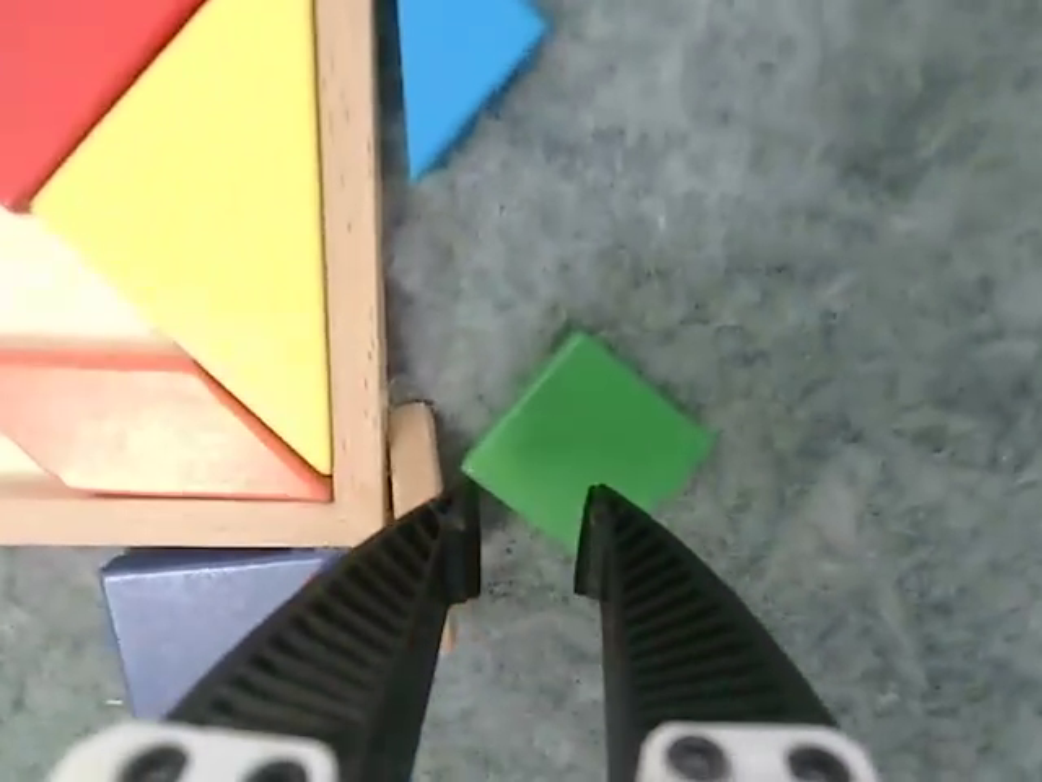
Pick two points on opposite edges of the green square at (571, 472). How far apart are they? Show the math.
True span ≈ 3.5 cm
Endpoints: (530, 523), (647, 383)
Span in pixels = √((647 - 530)² + (523 - 383)²) = 182 px
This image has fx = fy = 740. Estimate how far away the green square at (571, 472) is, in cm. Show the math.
Depth = focal length · true span / span in pixels = 740 · 3.5 / 182 = 14.2 cm
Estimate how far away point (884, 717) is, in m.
0.162
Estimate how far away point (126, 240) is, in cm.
12.9
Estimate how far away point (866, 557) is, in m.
0.153
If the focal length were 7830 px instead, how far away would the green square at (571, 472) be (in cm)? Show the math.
Depth = focal length · true span / span in pixels = 7830 · 3.5 / 182 = 150.6 cm
